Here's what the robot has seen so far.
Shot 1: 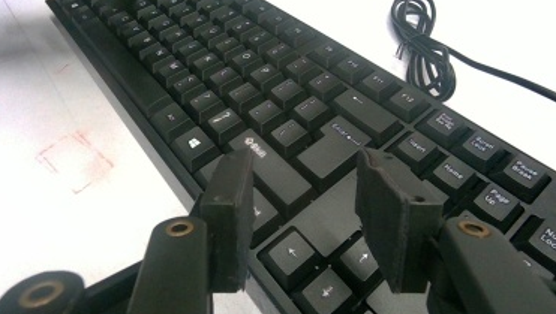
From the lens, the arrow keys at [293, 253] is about 0.12 metres away.
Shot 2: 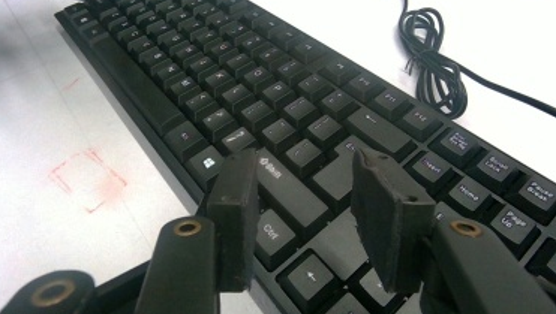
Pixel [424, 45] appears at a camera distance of 0.23 metres.
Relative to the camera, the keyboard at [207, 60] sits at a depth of 0.21 metres.
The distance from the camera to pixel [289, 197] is 0.14 metres.
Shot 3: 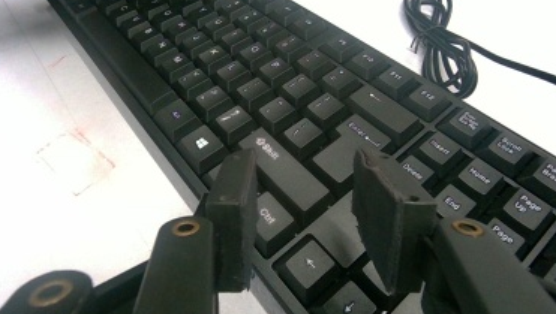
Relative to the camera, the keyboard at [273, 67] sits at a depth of 0.17 metres.
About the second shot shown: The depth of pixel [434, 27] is 0.24 metres.
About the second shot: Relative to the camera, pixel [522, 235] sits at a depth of 0.13 metres.
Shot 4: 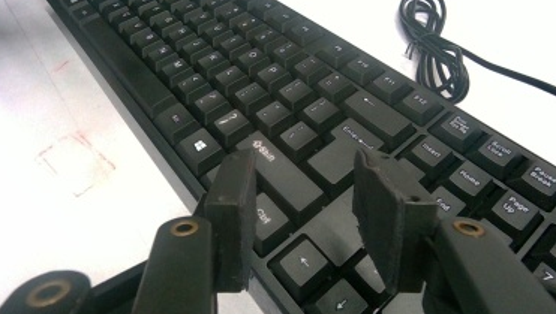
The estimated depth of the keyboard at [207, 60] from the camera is 0.19 metres.
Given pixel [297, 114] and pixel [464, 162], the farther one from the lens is pixel [297, 114].
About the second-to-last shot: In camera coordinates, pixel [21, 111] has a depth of 0.19 metres.
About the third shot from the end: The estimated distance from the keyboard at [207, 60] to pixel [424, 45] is 0.15 metres.
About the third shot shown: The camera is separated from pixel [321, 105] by 0.16 metres.
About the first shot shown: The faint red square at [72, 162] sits 0.18 metres from the camera.
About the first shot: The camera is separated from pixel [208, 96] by 0.18 metres.
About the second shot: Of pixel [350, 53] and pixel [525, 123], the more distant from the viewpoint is pixel [350, 53].
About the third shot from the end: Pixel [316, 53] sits 0.21 metres from the camera.
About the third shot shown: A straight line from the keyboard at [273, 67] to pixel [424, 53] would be 0.11 metres long.
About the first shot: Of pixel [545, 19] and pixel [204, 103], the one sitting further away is pixel [545, 19].
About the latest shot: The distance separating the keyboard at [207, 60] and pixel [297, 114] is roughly 0.07 metres.
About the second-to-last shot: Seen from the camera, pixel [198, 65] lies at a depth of 0.19 metres.
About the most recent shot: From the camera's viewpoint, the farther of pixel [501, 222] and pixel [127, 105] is pixel [127, 105].
